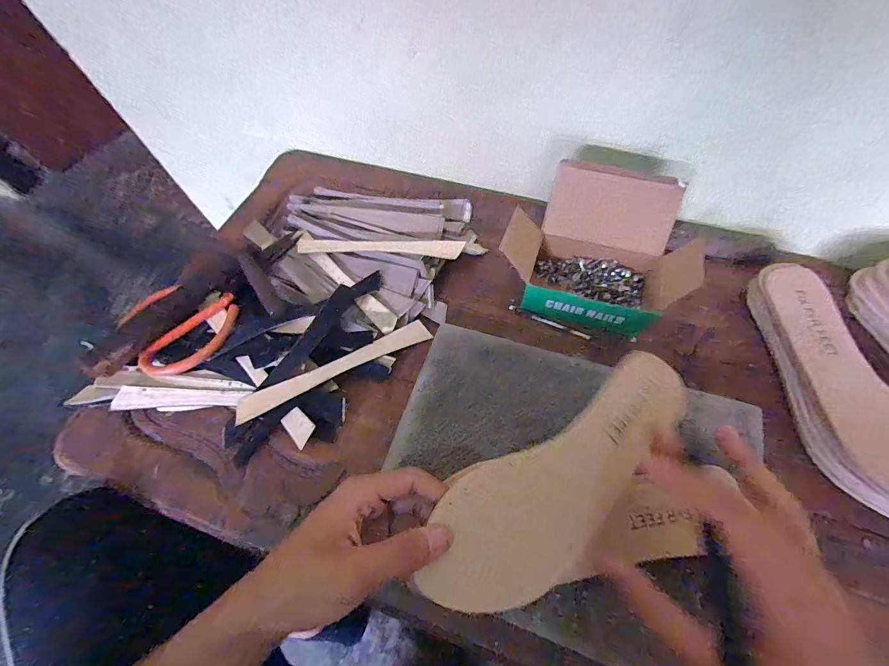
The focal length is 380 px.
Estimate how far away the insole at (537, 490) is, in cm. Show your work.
Opposite edges: (412, 581), (685, 387)
Physical size ≈ 22.1 cm
Size in pixels = sqrt((685 - 412)^2 + (581 - 387)^2) = 335 px
Depth = focal length * physical size / size in pixels = 380 * 22.1 / 335 = 25.1 cm
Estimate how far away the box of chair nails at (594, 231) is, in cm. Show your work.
Opposite edges: (499, 248), (705, 248)
Physical size ≈ 20.2 cm
Size in pixels = 705 - 499 = 206 px
Depth = focal length * physical size / size in pixels = 380 * 20.2 / 206 = 37.3 cm
